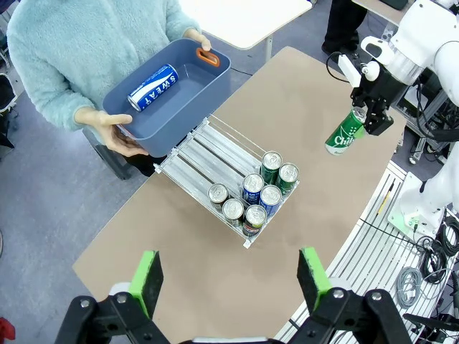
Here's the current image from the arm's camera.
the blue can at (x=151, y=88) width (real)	52 mm
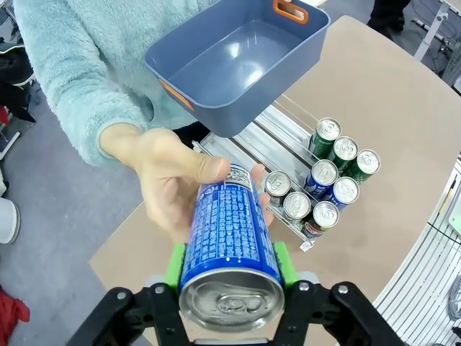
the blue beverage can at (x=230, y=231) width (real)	42 mm
